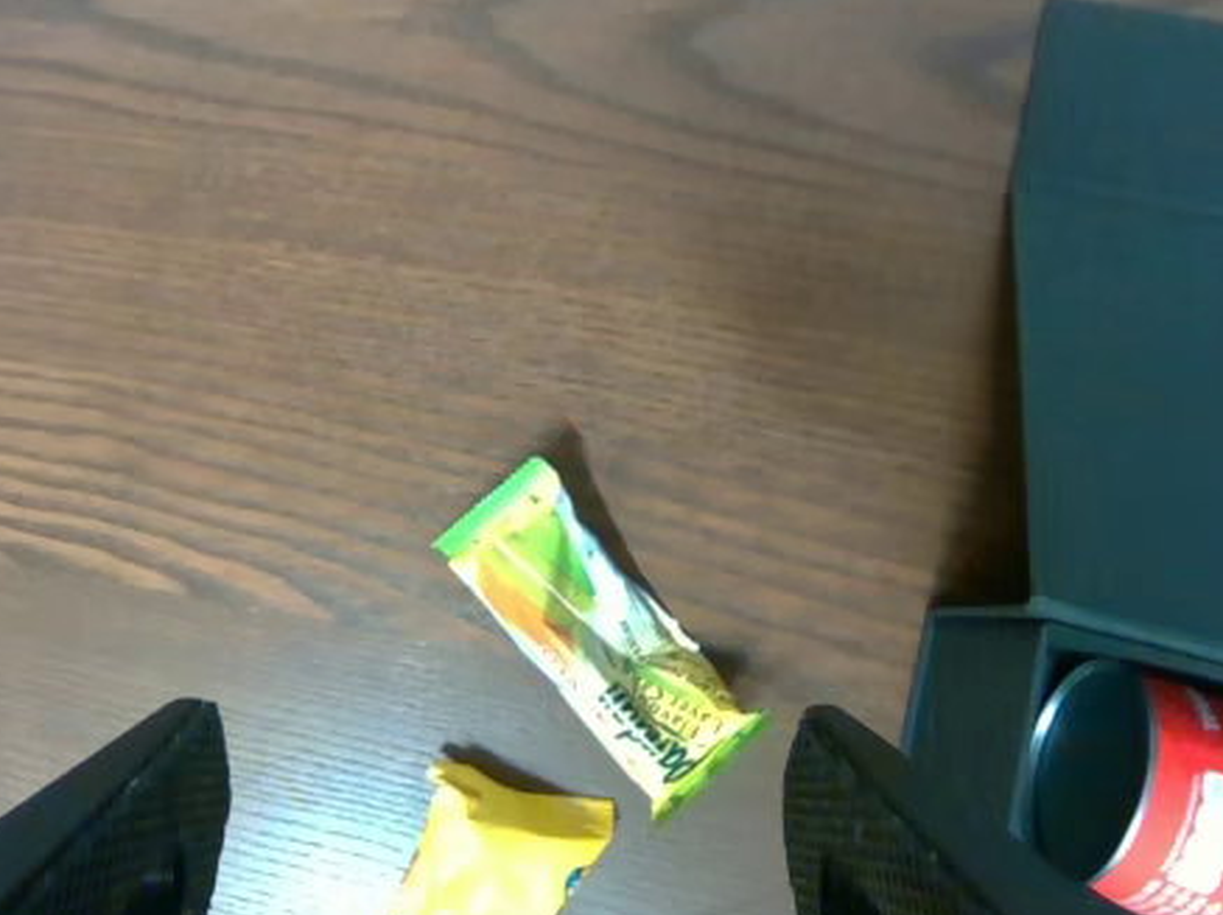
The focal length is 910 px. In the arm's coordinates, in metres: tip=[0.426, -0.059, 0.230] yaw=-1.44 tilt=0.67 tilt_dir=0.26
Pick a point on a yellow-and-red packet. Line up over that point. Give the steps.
Yellow-and-red packet: pixel (589, 625)
Going straight down, the gripper lands at: (558, 661)
Gap right in the image: about 0.011 m
Gap up in the image: about 0.012 m
Image right, in the arm's axes = (cos(yaw), sin(yaw)) = (cos(-1.44), sin(-1.44)) = (0.130, -0.991)
Image up, in the arm's axes = (-sin(yaw), cos(yaw)) = (0.991, 0.130)
Move = gap right * image right + gap up * image up = 0.011 * (0.130, -0.991) + 0.012 * (0.991, 0.130) = (0.013, -0.009) m
Goal = tip + move = (0.426, -0.059) + (0.013, -0.009) = (0.439, -0.068) m
Length of the move = sqrt(0.013^2 + (-0.009)^2) = 0.016 m
Lined up before moving (within 0.02 m)? 0.016 < 0.02, so yes
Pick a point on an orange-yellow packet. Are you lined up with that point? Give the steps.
Orange-yellow packet: pixel (513, 843)
Going straight down, the gripper lands at: (558, 661)
Gap right in the image: about -0.015 m
Gap up in the image: about -0.058 m
Image right, in the arm's axes = (cos(yaw), sin(yaw)) = (cos(-1.44), sin(-1.44)) = (0.130, -0.991)
Image up, in the arm's axes = (-sin(yaw), cos(yaw)) = (0.991, 0.130)
Move = gap right * image right + gap up * image up = -0.015 * (0.130, -0.991) + (-0.058) * (0.991, 0.130) = (-0.059, 0.007) m
Goal = tip + move = (0.426, -0.059) + (-0.059, 0.007) = (0.367, -0.052) m
Length of the move = sqrt((-0.059)^2 + 0.007^2) = 0.059 m
Lined up (within 0.02 m)? 0.059 >= 0.02, so no
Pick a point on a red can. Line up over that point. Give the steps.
Red can: pixel (1210, 818)
Going straight down, the gripper lands at: (558, 661)
Gap right in the image: about 0.170 m
Gap up in the image: about -0.035 m
Image right, in the arm's axes = (cos(yaw), sin(yaw)) = (cos(-1.44), sin(-1.44)) = (0.130, -0.991)
Image up, in the arm's axes = (-sin(yaw), cos(yaw)) = (0.991, 0.130)
Move = gap right * image right + gap up * image up = 0.170 * (0.130, -0.991) + (-0.035) * (0.991, 0.130) = (-0.013, -0.173) m
Goal = tip + move = (0.426, -0.059) + (-0.013, -0.173) = (0.413, -0.232) m
Length of the move = sqrt((-0.013)^2 + (-0.173)^2) = 0.173 m
Lined up before moving (within 0.02 m)? 0.173 >= 0.02, so no
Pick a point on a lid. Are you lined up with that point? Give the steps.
Lid: pixel (1204, 130)
Going straight down, the gripper lands at: (558, 661)
Gap right in the image: about 0.239 m
Gap up in the image: about 0.193 m
Image right, in the arm's axes = (cos(yaw), sin(yaw)) = (cos(-1.44), sin(-1.44)) = (0.130, -0.991)
Image up, in the arm's axes = (-sin(yaw), cos(yaw)) = (0.991, 0.130)
Move = gap right * image right + gap up * image up = 0.239 * (0.130, -0.991) + 0.193 * (0.991, 0.130) = (0.222, -0.212) m
Goal = tip + move = (0.426, -0.059) + (0.222, -0.212) = (0.648, -0.271) m
Length of the move = sqrt(0.222^2 + (-0.212)^2) = 0.307 m
Lined up (within 0.02 m)? 0.307 >= 0.02, so no
